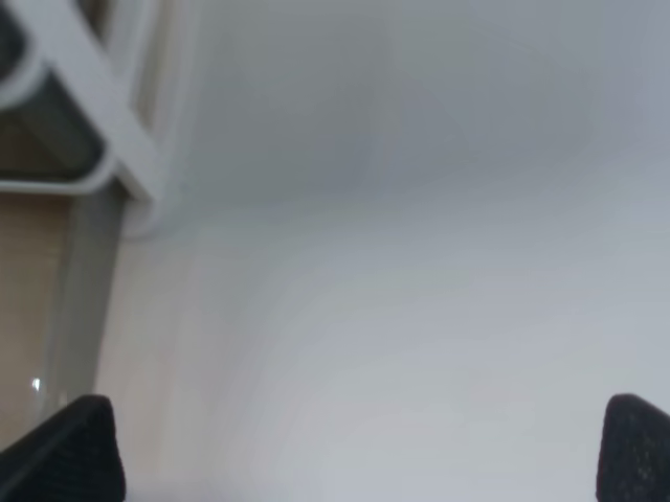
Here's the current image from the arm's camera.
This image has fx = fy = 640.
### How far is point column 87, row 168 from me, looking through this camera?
30.5 cm.

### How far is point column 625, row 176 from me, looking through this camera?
44.5 cm.

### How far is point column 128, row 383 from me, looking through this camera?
39.2 cm.

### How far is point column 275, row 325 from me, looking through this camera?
40.6 cm.

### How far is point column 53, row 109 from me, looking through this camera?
25.3 cm.

